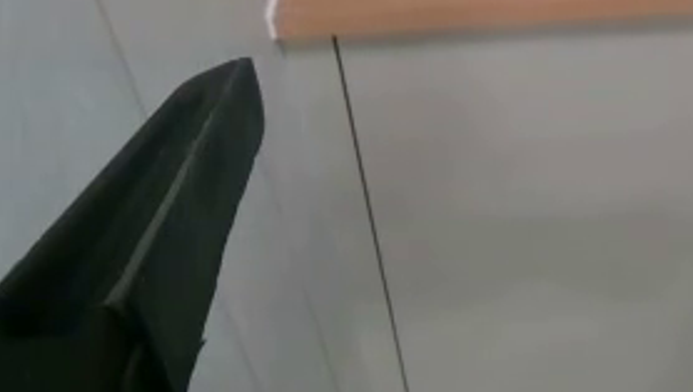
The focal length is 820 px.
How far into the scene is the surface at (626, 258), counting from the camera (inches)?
26.4 in.
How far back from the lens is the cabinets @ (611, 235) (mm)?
650 mm.
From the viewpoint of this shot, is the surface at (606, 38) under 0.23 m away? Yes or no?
No.
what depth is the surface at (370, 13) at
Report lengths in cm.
48.2 cm.
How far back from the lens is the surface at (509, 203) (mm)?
626 mm.
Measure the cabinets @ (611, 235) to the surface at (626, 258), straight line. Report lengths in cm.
3.6 cm.
